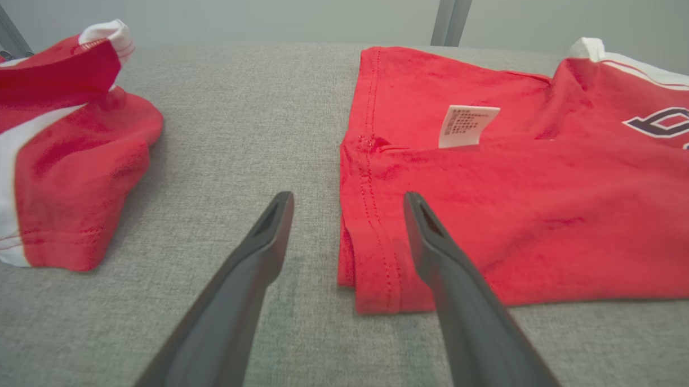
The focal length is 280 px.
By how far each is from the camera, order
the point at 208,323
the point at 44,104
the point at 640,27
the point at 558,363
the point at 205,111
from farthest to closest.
the point at 640,27 → the point at 205,111 → the point at 44,104 → the point at 558,363 → the point at 208,323

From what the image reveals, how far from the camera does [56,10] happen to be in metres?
0.471

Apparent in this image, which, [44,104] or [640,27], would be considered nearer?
[44,104]

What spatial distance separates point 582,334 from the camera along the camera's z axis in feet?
0.363

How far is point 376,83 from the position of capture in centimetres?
21.8

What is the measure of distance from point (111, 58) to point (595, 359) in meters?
0.273

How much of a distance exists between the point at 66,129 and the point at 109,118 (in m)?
0.039

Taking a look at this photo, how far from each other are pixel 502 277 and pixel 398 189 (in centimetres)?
6.1

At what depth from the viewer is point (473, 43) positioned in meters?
0.585

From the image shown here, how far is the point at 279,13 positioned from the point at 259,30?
5.4 cm

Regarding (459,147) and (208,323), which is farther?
(459,147)

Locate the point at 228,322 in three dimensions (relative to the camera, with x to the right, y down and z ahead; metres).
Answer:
(-0.026, 0.030, 0.063)

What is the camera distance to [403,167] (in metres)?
0.155

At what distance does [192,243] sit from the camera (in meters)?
0.130

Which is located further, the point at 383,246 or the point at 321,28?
the point at 321,28

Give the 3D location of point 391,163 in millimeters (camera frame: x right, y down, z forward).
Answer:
(26, -17, 155)

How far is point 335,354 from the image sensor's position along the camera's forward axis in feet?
0.346

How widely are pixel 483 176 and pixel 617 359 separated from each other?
0.094 m

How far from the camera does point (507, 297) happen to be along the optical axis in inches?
4.61

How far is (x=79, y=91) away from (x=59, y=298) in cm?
11.0

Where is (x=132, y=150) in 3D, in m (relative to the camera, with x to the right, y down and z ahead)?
(-0.099, -0.020, 0.125)

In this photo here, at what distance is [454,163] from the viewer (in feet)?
0.511

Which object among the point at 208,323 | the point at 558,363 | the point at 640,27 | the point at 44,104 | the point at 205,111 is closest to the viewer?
the point at 208,323
